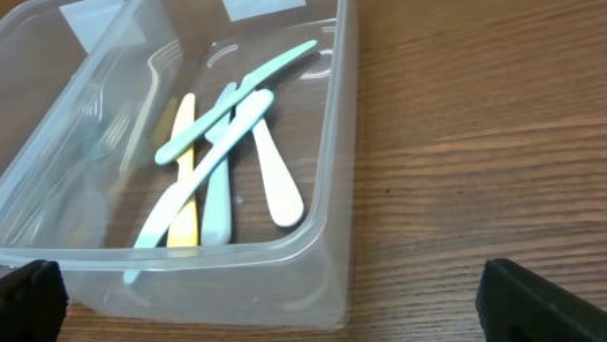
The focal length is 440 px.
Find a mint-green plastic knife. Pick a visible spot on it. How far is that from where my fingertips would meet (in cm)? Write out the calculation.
Where the fingertips would meet: at (265, 278), depth ≈ 9.5 cm
Mint-green plastic knife: at (176, 146), depth ≈ 35.7 cm
Forward = object depth - fingertip depth = 35.7 - 9.5 = 26.2 cm
Right of the fingertips ≈ -7.3 cm
Down from the fingertips ≈ -1.2 cm
Distance = √(forward² + right² + down²) = √(26.2² + (-7.3)² + (-1.2)²) = 27.2 cm
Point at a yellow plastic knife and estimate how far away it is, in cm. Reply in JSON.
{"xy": [185, 225], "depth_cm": 29.6}
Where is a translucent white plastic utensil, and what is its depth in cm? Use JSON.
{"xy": [257, 104], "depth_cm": 34.8}
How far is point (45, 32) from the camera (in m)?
0.49
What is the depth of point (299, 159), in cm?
31.7
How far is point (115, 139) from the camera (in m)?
0.35
